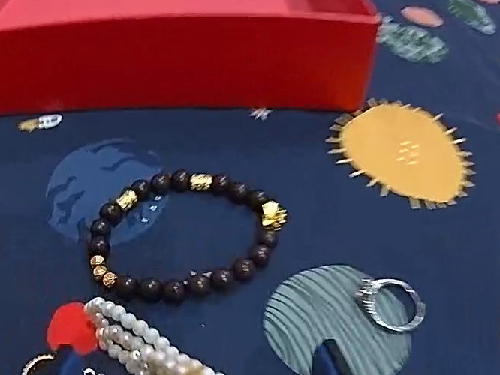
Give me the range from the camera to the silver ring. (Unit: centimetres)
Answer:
Roughly 15.2 cm.
